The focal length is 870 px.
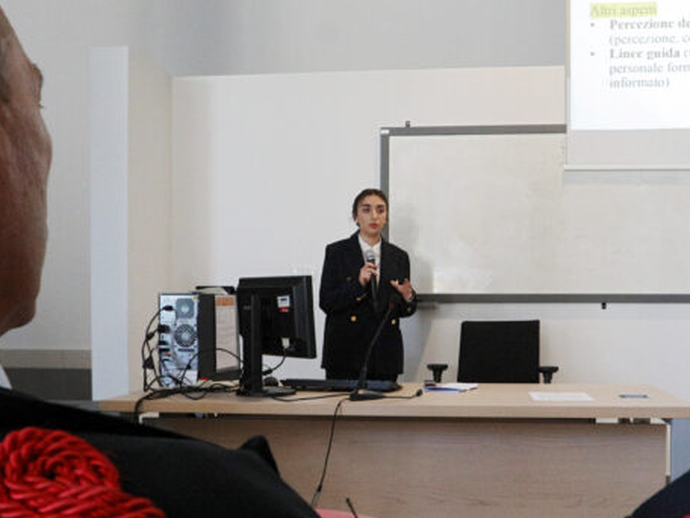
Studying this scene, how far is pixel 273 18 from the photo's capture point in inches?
213

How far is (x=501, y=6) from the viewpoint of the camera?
16.9ft

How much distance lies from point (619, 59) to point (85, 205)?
11.0ft

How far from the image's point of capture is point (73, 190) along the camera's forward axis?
5595 mm

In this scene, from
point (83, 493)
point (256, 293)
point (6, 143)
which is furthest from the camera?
point (256, 293)

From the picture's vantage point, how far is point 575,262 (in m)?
4.67

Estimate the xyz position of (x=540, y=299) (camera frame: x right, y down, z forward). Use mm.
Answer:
(1091, 231, 4703)

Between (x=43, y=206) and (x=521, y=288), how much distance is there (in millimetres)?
4263

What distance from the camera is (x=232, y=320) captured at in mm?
3099

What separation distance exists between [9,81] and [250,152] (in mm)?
4546

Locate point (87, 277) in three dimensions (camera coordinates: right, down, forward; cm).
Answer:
(-159, 14, 561)

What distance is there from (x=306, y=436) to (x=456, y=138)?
246 centimetres

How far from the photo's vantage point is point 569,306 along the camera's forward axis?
15.3 feet

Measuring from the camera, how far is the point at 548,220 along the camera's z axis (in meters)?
4.72

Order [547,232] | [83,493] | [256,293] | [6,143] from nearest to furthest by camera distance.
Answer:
[83,493]
[6,143]
[256,293]
[547,232]

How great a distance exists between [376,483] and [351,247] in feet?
5.70

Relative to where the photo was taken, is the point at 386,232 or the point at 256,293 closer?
the point at 256,293

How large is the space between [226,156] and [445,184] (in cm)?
128

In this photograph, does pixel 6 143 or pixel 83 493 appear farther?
pixel 6 143

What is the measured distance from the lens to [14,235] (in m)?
0.61

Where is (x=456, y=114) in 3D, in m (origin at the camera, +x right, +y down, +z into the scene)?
(0.64, -0.79, 4.89)

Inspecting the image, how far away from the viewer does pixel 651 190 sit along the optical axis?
14.9ft
